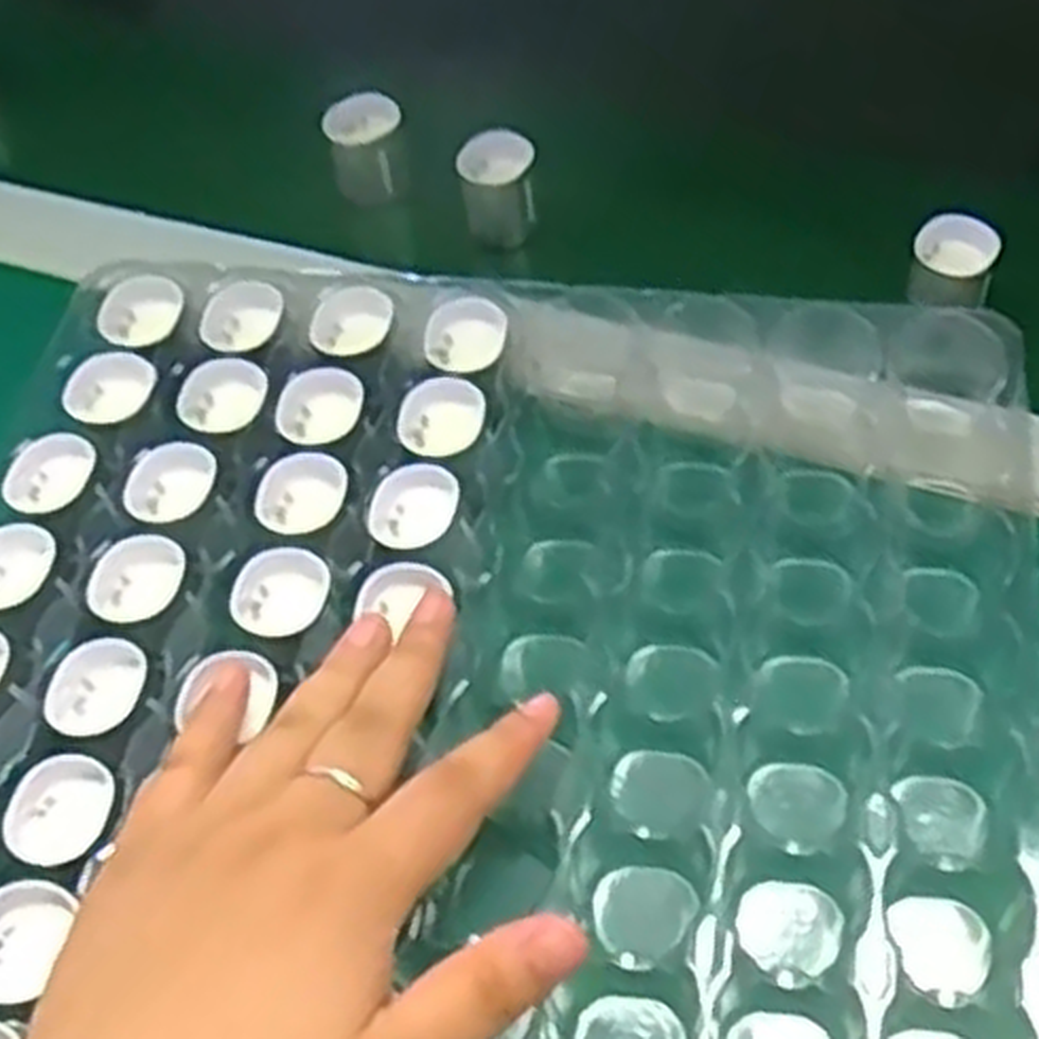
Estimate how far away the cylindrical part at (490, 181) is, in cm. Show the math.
Edge pixels: (495, 128), (494, 248)
True size: about 4.8 cm
Apparent size = sqrt((495 - 494)^2 + (248 - 128)^2) = 120 px
Focal length: about 1300 px
Depth = focal length * true size / apparent size = 1300 * 4.8 / 120 = 52.0 cm
